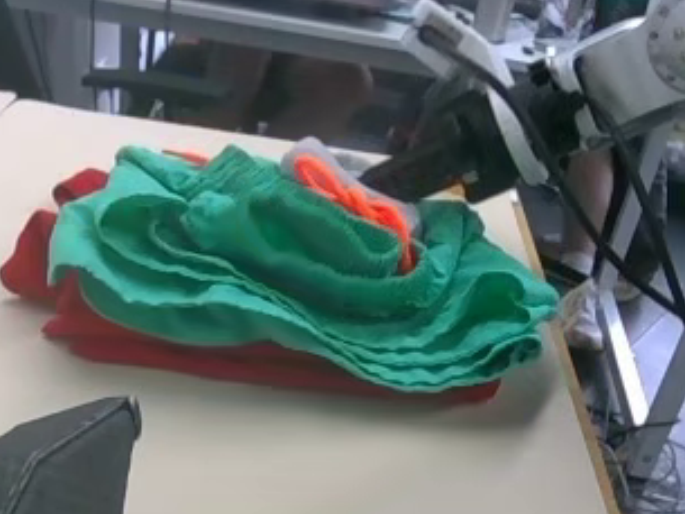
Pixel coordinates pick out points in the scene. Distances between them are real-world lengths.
Input: Determine the distance from point x=551, y=443 to point x=126, y=254.
Output: 7.9 inches
Input: Tell me the distance between point x=333, y=230 and point x=39, y=331.
Output: 5.5 inches
Input: What's the z-distance of point x=39, y=331 from the camera?
Output: 15.6 inches
Input: Estimate the camera's range to point x=367, y=384.
Output: 15.2 inches
Input: Work out how far point x=46, y=270 is from point x=454, y=472.
Output: 8.3 inches
Input: what depth is point x=333, y=230 at
Output: 15.7 inches
Input: How far does the camera sit from point x=454, y=472?
Output: 13.7 inches
